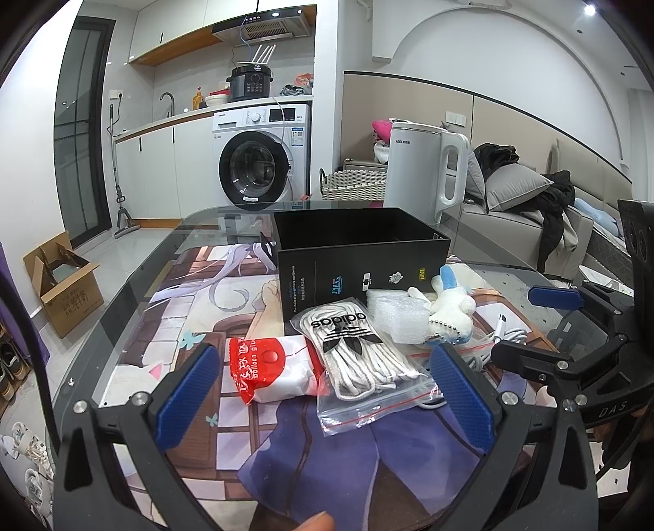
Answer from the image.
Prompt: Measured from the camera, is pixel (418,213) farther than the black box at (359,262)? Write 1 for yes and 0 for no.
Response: 1

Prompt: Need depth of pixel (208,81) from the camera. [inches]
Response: 61.3 inches

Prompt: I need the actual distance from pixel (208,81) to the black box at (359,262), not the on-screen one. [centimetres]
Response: 238.1 centimetres

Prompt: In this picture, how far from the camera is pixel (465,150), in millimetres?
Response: 412 millimetres

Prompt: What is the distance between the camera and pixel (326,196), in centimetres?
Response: 117.7 centimetres

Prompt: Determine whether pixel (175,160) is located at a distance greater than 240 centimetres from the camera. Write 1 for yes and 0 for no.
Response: 0

